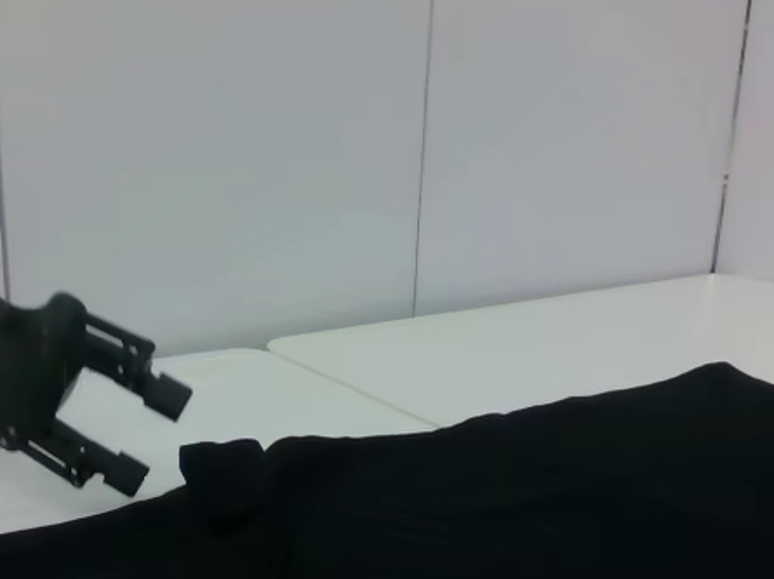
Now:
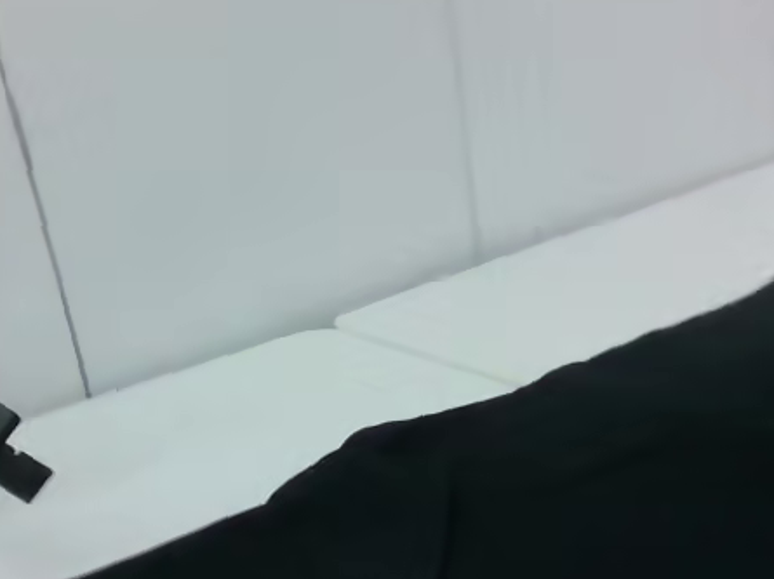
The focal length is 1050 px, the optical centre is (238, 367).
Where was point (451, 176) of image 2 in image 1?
[398, 226]
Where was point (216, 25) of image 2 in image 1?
[202, 32]
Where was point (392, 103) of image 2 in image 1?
[355, 144]
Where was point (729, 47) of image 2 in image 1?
[671, 157]
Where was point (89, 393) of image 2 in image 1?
hidden
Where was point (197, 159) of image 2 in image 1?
[160, 158]
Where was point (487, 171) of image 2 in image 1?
[433, 228]
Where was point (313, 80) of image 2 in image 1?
[285, 106]
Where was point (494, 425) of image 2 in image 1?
[412, 457]
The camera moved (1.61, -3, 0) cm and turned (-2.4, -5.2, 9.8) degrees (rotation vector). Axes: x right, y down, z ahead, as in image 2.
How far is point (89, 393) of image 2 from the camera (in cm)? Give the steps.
Match in image 1: hidden, so can't triangulate
Depth ≈ 83.0 cm
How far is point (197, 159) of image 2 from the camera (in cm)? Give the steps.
Match in image 1: (160, 158)
Lens distortion: small
Without the rotation = (160, 158) rotated by (2.4, 5.2, -9.8) degrees = (216, 121)
Parallax in y = 121 − 159 = -38 px
Pixels from centre = 121 − 367 = -246 px
Depth = (focal length × move down − pixels from centre × move ahead) ÷ parallax = (1050 × (-3) − (-246) × 0) ÷ (-38) = (-3150 − 0) ÷ (-38) = -3150 ÷ (-38) = 82.9 cm
